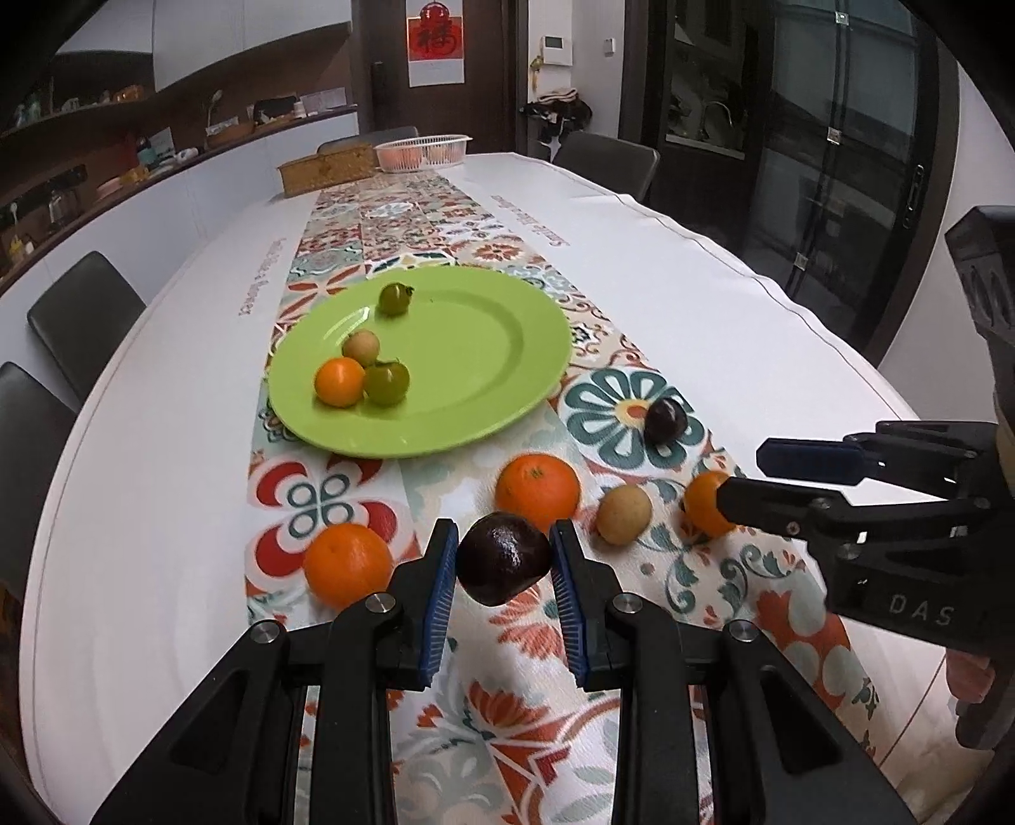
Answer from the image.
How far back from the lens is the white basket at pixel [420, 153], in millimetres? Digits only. 780
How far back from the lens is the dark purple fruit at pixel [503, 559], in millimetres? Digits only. 106
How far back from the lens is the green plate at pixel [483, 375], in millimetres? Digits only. 257
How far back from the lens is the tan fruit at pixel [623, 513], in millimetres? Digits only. 168
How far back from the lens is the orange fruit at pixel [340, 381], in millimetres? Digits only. 218
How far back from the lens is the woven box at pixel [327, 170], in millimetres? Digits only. 766
